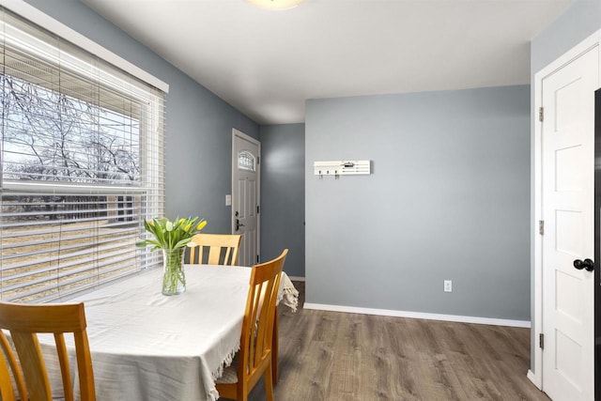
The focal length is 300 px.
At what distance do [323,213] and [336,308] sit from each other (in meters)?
1.10

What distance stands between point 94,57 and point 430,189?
3101 mm

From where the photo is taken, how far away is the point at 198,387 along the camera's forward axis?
1.02 meters

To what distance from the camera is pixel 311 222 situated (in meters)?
3.57

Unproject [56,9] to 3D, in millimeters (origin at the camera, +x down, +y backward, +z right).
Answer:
(-1027, -1632, -1313)

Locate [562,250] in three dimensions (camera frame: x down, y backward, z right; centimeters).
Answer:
(31, -186, 161)

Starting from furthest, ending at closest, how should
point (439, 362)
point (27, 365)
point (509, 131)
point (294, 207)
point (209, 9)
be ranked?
point (294, 207) > point (509, 131) > point (439, 362) > point (209, 9) > point (27, 365)

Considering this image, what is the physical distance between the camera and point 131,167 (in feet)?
7.16

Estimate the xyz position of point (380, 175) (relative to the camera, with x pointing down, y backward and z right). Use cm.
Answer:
(-28, -338, 90)

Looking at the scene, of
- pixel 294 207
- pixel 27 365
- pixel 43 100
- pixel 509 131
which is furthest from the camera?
pixel 294 207

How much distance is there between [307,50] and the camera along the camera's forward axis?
2359 mm

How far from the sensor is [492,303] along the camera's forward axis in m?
3.13

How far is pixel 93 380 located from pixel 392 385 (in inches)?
72.4

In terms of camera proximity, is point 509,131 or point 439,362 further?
point 509,131

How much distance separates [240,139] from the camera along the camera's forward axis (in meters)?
4.07

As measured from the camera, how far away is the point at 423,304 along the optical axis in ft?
10.8

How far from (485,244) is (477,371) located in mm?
1341

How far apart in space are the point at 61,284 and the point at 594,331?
2791 mm

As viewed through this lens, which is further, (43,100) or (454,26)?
(454,26)

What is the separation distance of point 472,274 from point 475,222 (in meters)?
0.55

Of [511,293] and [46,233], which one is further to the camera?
[511,293]

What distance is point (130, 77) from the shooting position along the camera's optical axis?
2.14 meters

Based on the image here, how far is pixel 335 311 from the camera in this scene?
3455mm
